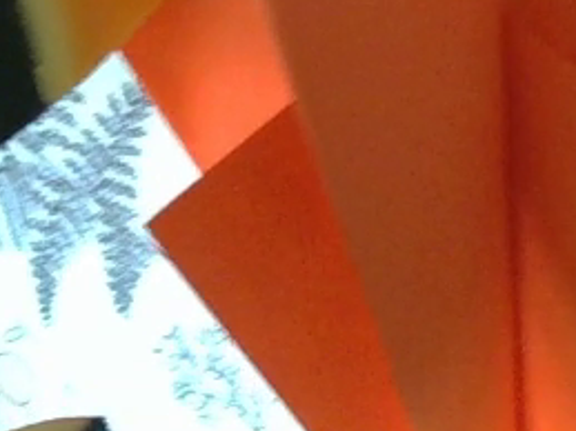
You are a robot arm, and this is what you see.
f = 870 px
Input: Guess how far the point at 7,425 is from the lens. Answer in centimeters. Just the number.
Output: 17.8
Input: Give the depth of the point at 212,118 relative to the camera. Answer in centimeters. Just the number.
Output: 12.9
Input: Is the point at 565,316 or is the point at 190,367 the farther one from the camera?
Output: point at 190,367
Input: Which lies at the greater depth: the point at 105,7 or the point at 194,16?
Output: point at 194,16
